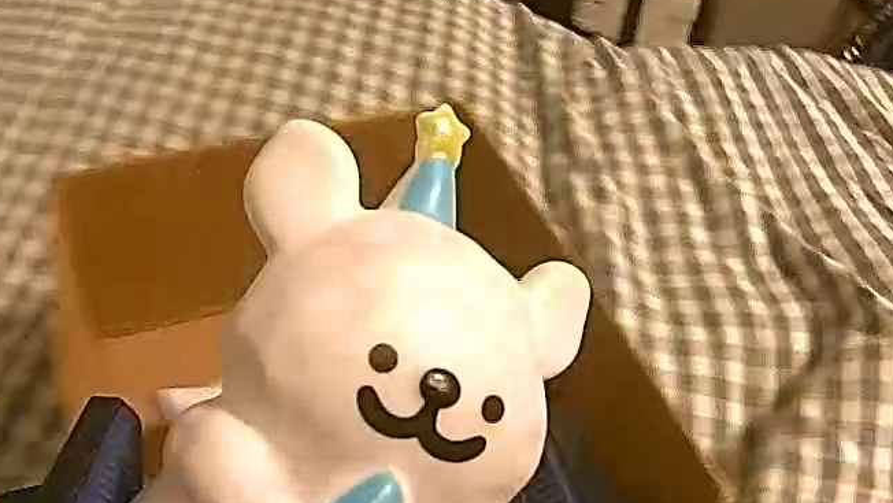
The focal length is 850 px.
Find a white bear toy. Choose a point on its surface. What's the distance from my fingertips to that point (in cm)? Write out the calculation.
Where the fingertips would meet: pixel (340, 432), depth ≈ 12.9 cm
White bear toy: pixel (388, 391), depth ≈ 8.5 cm
Forward = object depth − fingertip depth = 8.5 − 12.9 = -4.4 cm
Right of the fingertips ≈ 0.4 cm
Down from the fingertips ≈ -1.7 cm
Distance = √(forward² + right² + down²) = √((-4.4)² + 0.4² + (-1.7)²) = 4.7 cm
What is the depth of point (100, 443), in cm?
9.7
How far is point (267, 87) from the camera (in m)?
0.537
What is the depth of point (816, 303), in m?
0.375
